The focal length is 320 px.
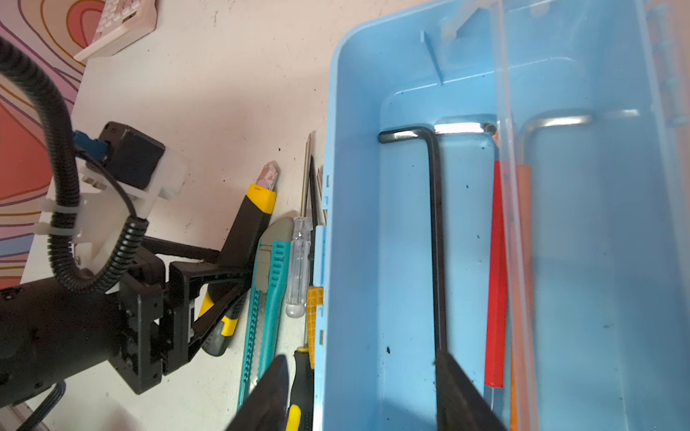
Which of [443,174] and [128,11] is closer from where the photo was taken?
[443,174]

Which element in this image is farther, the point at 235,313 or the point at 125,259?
the point at 235,313

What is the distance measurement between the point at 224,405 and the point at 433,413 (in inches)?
7.23

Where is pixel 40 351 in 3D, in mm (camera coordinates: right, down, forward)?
(-160, 66, 177)

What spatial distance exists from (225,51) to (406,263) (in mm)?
311

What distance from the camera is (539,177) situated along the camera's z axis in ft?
0.63

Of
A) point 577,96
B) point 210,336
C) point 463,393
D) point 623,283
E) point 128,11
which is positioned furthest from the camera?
point 128,11

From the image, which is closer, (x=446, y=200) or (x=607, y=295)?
(x=607, y=295)

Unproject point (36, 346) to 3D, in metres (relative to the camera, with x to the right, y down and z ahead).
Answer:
(-0.161, 0.063, 0.175)

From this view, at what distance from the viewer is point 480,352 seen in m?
0.20

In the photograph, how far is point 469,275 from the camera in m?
0.21

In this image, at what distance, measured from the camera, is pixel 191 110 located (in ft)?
1.23

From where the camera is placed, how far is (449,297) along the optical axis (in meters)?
0.21

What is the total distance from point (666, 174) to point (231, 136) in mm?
335

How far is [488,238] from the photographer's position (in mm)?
204

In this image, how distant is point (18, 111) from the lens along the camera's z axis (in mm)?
518

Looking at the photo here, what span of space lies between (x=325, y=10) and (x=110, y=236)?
257 millimetres

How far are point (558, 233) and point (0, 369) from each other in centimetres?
30.3

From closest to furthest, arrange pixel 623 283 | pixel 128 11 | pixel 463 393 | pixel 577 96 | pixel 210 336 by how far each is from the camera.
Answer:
pixel 463 393
pixel 623 283
pixel 577 96
pixel 210 336
pixel 128 11

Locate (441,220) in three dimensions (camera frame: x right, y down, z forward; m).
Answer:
(0.066, 0.003, 0.216)

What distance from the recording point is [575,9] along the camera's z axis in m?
0.15

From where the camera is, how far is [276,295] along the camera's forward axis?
26.8 centimetres

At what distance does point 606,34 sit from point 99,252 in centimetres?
30.8
